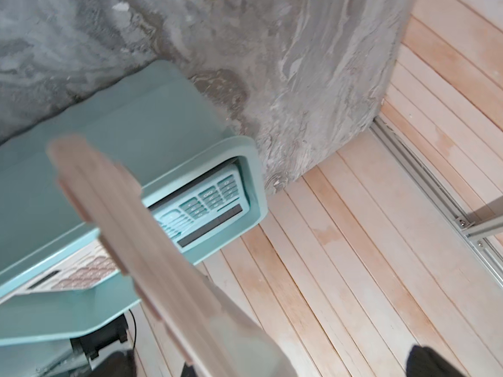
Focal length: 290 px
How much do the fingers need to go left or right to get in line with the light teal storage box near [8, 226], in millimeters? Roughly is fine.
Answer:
left: 205 mm
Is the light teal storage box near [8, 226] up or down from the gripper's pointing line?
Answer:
down
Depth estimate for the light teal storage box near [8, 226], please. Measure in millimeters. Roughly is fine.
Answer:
225 mm
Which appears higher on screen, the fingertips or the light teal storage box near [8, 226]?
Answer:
the light teal storage box near [8, 226]
